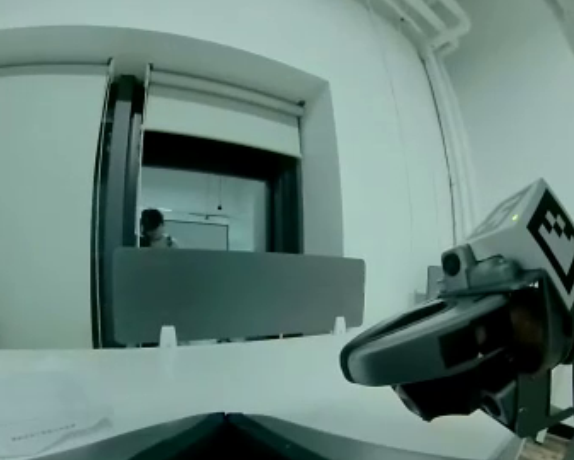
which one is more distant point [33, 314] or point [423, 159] It would be point [423, 159].
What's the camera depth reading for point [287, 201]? 128.8 centimeters.
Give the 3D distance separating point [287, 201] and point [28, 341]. My estimate is 120.9 centimeters.
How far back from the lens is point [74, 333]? It's roughly 57.4 centimeters from the lens.
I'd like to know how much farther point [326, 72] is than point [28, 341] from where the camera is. It's 71.5 centimeters farther away.
